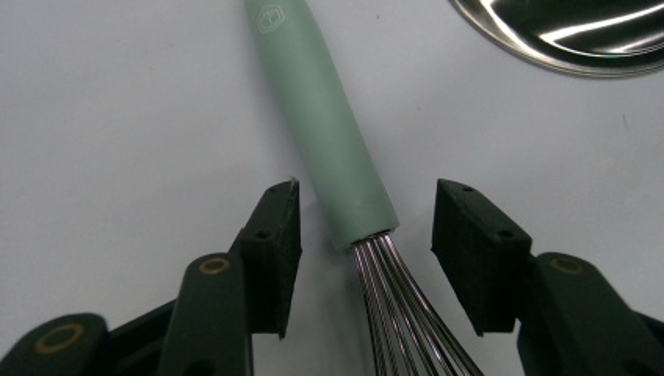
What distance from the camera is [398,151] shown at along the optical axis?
13.5 centimetres

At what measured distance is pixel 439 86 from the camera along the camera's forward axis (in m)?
0.14

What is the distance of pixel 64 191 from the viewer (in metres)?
0.13

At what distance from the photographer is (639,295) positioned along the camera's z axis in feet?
0.41

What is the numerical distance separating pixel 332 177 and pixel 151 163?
7.5 centimetres

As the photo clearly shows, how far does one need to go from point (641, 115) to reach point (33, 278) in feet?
0.81

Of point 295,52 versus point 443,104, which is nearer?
point 295,52

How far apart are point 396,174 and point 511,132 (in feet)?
0.17

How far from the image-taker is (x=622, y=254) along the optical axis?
0.13m

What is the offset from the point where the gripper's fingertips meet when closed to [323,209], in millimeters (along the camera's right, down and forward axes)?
(-13, 0, -1)

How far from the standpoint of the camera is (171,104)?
13.7 cm

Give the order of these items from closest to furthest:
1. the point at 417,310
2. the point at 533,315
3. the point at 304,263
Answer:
the point at 533,315, the point at 417,310, the point at 304,263

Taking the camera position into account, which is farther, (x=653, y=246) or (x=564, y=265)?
(x=653, y=246)

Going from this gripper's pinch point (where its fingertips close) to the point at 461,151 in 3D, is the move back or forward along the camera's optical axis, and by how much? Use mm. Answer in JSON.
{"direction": "forward", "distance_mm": 24}

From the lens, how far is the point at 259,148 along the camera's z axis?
0.13 meters

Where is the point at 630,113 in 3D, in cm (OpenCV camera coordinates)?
(12.6, -3.1, 14.1)

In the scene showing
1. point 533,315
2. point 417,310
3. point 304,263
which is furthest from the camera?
point 304,263

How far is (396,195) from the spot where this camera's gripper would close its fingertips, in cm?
2.5

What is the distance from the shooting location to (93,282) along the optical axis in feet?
0.40

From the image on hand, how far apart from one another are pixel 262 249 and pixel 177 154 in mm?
83

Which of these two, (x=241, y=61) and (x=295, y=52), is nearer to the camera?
(x=295, y=52)

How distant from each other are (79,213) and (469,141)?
0.505ft

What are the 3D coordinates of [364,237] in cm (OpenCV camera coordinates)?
(1.0, 1.5, 10.2)

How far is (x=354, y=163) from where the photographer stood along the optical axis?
10.8cm

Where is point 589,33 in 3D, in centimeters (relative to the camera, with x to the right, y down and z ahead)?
(11.1, -6.6, 14.4)

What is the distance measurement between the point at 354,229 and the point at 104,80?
120mm

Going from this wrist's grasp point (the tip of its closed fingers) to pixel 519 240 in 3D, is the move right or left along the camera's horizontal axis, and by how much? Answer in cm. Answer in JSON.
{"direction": "right", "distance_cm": 2.6}
